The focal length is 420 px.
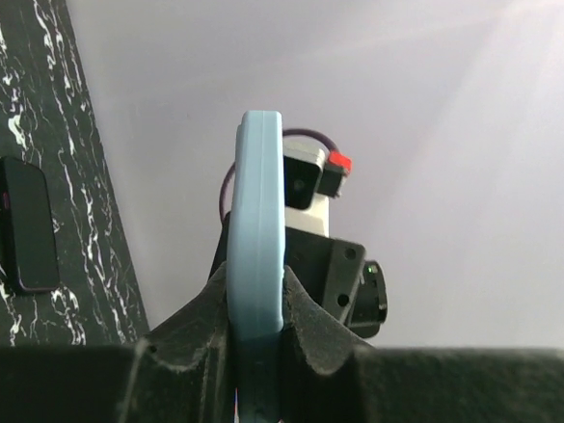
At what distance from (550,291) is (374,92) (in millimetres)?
485

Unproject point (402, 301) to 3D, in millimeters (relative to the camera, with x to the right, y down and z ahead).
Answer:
(224, 167, 782)

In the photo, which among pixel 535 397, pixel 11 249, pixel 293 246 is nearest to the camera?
pixel 535 397

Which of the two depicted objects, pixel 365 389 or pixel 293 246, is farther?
pixel 293 246

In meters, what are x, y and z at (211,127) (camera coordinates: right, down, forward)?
(-0.129, -0.152, 0.758)

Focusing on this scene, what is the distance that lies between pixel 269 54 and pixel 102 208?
15.42 inches

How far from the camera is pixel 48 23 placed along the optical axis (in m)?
0.618

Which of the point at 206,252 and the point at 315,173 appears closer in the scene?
the point at 315,173

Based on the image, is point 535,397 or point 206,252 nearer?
point 535,397

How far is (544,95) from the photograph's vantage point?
0.730 m

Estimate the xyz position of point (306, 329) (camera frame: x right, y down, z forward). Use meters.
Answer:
(0.005, 0.024, 0.086)

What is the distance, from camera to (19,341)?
405 mm

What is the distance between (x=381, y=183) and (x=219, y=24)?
405 millimetres

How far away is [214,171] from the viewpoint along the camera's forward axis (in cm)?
76.5

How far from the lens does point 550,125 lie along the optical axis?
735 mm

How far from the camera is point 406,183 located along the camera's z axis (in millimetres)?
757

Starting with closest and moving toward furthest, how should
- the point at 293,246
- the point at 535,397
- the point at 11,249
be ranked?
1. the point at 535,397
2. the point at 293,246
3. the point at 11,249

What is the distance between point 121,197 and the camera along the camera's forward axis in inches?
29.32

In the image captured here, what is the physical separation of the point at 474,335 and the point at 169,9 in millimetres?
821

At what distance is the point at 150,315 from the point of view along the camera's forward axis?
0.774 m

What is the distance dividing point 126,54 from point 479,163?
660 millimetres

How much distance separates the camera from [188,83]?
0.751m

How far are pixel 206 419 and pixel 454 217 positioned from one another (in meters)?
0.770
